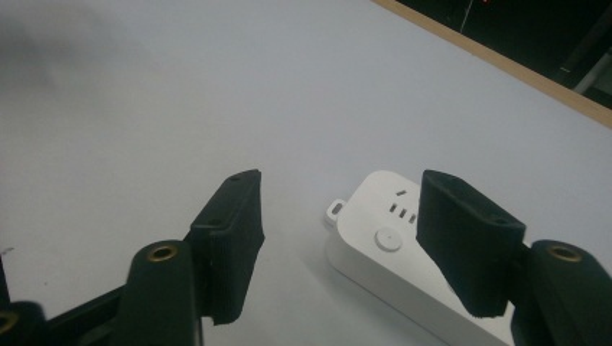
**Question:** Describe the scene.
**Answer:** A white power strip lies on a pale, plain surface, partly hidden behind one of the gripper's dark fingers. The two fingers are open, one on the left and one on the right. A tan edge and a dark area are visible at the top right.

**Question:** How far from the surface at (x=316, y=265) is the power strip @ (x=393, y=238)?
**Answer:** 50 mm

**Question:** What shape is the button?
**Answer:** The button is round.

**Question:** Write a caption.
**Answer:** A robot gripper's open black fingers reach toward a white power strip on a pale tabletop.

